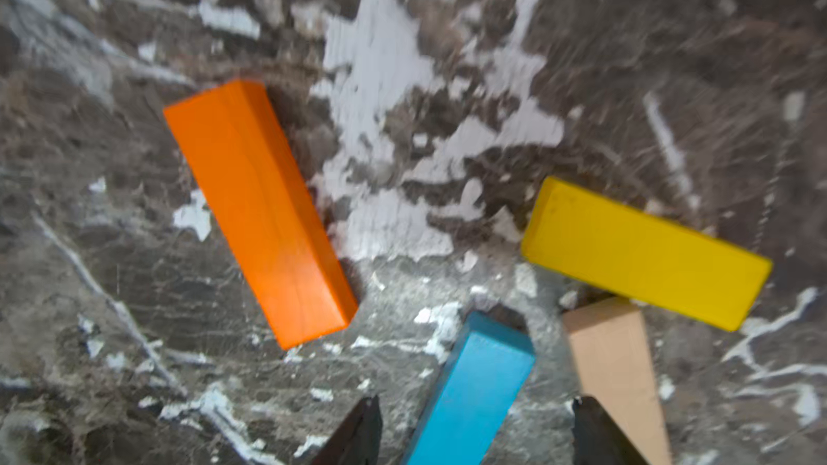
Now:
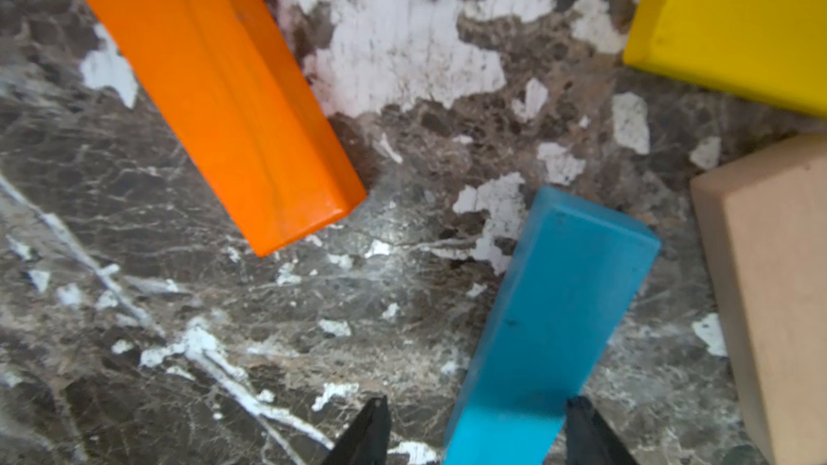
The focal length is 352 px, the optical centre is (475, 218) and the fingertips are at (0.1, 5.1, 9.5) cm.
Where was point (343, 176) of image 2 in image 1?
[345, 299]
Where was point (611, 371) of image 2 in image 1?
[513, 432]
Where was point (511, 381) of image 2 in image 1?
[443, 439]
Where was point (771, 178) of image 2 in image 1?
[594, 326]
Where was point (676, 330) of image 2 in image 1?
[554, 406]
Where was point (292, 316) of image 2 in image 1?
[290, 385]
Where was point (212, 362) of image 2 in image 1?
[220, 416]
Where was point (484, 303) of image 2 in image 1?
[430, 382]
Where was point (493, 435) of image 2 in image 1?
out of view
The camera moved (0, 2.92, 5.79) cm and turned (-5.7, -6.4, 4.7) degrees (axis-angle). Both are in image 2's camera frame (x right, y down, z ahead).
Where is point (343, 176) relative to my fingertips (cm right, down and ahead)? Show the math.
In image 1: (345, 299)
Lens distortion: small, but non-square pixels can throw off triangulation
Depth by eye ≈ 8.8 cm
Right of the camera = (x - centre x) * depth / focal length = (343 - 475) * 8.8 / 352 = -3.3 cm
Down from the camera = (y - centre y) * depth / focal length = (176 - 218) * 8.8 / 352 = -1.1 cm
Offset = (right, down, depth) - fingertips = (-3.3, -1.1, 8.8) - (0.1, 5.1, 9.5) = (-3.4, -6.2, -0.7) cm
If I closed now, would that point be between the fingertips? no
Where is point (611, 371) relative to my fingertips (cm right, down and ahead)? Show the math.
In image 1: (513, 432)
Lens distortion: small
With the camera's turn undone = (513, 432) rotated by (5.7, 6.4, -4.7) degrees = (566, 385)
Parallax in x = 566 - 611 = -45 px
Pixels from centre = 566 - 475 = 91 px
Depth = (focal length * move right - pixels from centre * move ahead) / parallax = (352 * 0 - 91 * 5.79) / (-45) = (0 - 526.89) / (-45) = -526.89 / (-45) = 11.7 cm
Right of the camera ≈ 4.5 cm
Down from the camera ≈ 4.8 cm
Offset = (right, down, depth) - fingertips = (4.5, 4.8, 11.7) - (0.1, 5.1, 9.5) = (4.4, -0.3, 2.2) cm
If I closed now, would that point be between the fingertips? no
